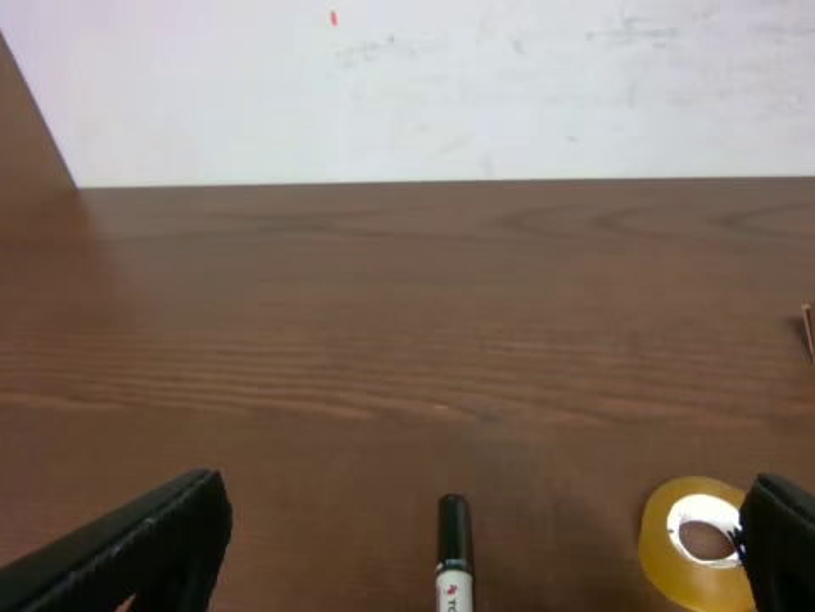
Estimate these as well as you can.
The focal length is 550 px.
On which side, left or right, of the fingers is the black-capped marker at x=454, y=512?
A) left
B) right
A

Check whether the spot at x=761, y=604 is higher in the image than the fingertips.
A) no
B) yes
A

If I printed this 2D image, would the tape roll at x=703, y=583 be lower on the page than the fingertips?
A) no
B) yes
B

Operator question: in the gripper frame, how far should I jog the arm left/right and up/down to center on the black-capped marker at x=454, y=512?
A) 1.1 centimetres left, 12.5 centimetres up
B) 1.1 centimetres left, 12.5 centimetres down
B

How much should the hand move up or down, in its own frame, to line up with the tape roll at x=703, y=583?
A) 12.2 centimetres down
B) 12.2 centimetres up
A

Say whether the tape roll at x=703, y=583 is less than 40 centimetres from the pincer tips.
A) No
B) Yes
B

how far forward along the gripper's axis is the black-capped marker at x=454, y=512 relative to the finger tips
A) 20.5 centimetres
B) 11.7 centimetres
B

